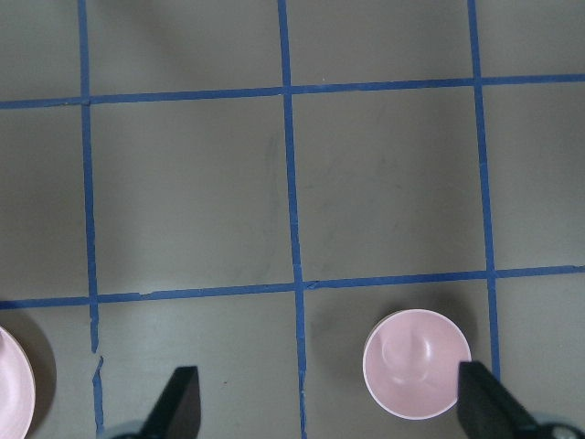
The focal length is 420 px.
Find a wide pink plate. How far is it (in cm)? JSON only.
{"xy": [415, 349], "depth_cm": 50.6}
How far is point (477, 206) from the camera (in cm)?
51.6
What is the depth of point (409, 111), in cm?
51.5
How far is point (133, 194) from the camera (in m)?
0.50
